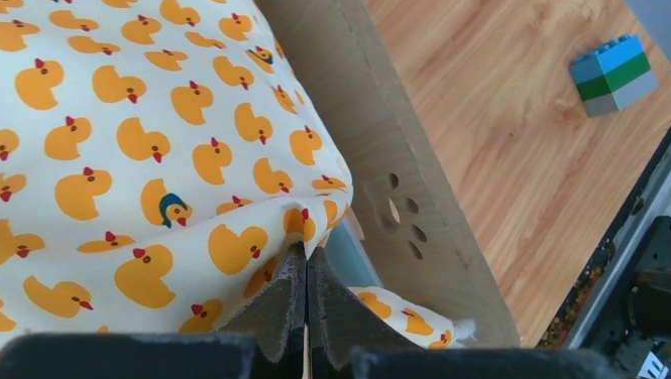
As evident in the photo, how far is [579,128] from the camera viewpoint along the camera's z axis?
18.06 inches

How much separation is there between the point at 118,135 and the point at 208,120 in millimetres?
33

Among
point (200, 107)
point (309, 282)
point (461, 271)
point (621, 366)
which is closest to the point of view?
point (309, 282)

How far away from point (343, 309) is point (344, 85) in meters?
0.162

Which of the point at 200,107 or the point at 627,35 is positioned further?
the point at 627,35

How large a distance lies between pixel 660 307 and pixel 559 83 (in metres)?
0.238

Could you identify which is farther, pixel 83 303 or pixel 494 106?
pixel 494 106

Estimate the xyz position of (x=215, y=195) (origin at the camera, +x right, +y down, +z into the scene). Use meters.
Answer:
(-0.044, 0.002, 0.159)

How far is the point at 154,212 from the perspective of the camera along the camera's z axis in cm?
15.3

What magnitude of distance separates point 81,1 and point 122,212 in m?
0.095

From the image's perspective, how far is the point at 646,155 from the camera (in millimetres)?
491

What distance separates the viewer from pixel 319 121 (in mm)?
195

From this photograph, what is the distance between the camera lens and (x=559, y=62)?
0.456m

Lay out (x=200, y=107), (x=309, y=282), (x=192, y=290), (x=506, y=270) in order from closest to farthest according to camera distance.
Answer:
(x=309, y=282) → (x=192, y=290) → (x=200, y=107) → (x=506, y=270)

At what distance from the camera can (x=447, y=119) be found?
0.402 m

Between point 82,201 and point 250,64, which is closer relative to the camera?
point 82,201

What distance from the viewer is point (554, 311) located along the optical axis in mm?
429

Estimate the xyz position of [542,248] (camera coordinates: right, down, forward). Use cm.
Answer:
(19.9, 5.7, 43.0)

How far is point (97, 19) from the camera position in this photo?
0.174 metres

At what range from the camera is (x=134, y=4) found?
7.24 inches

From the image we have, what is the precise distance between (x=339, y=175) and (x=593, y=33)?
430 mm

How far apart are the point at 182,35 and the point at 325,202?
0.311ft

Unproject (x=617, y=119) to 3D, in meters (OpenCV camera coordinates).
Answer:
(0.298, -0.074, 0.479)
